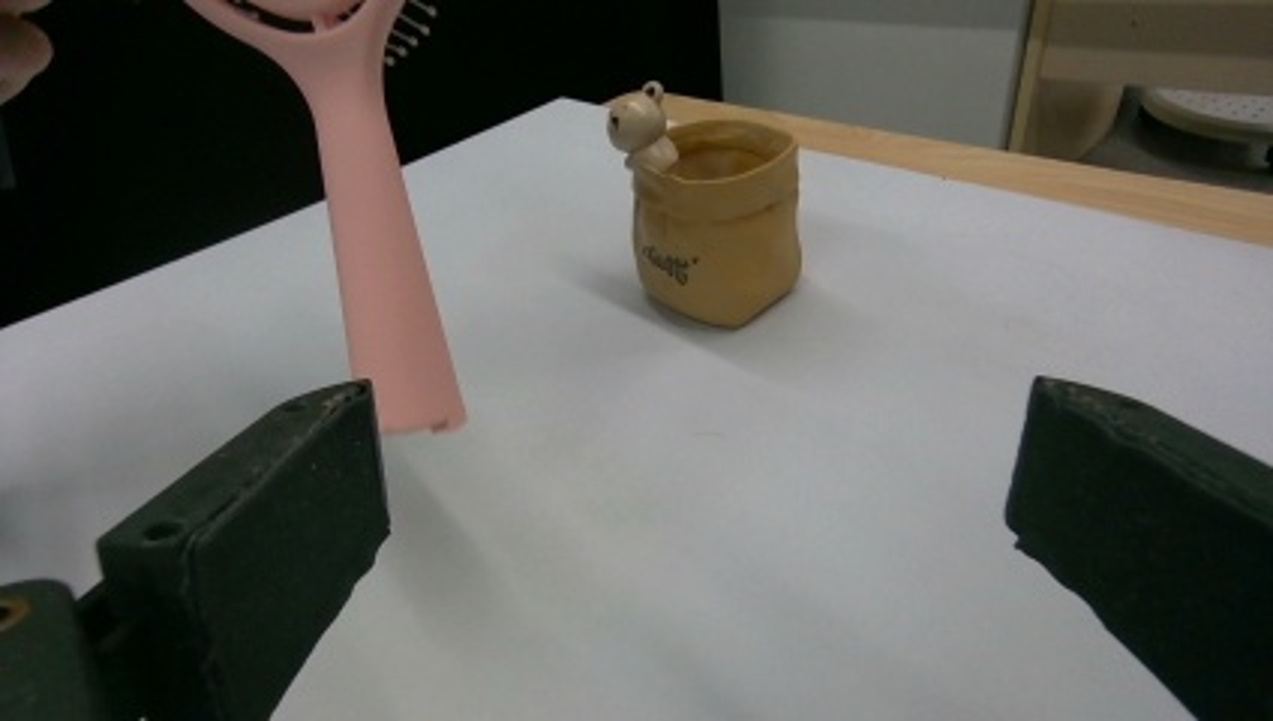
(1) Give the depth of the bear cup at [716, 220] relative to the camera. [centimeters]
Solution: about 28.0 centimeters
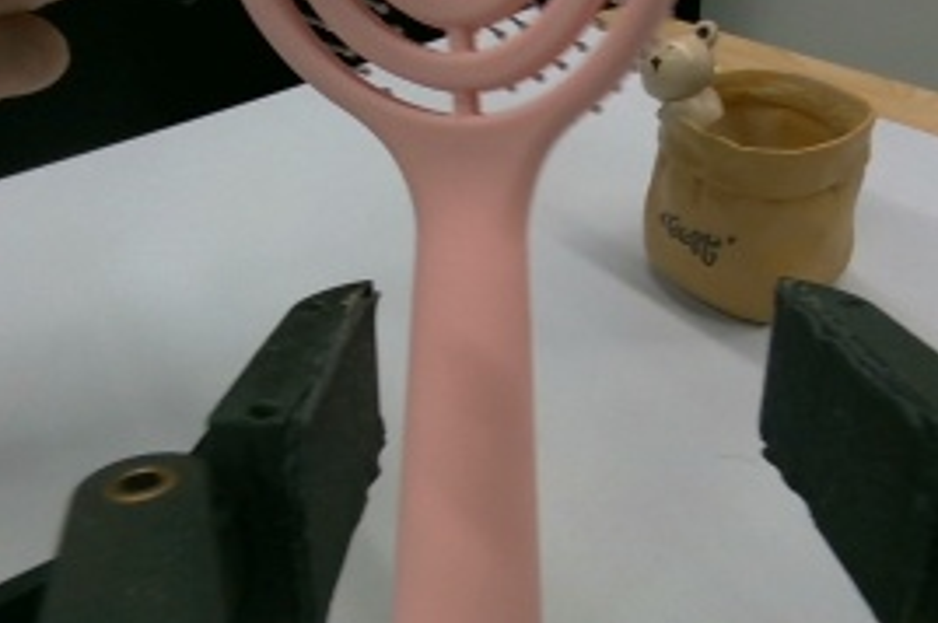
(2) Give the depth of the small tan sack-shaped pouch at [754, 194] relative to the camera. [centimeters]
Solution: about 26.7 centimeters
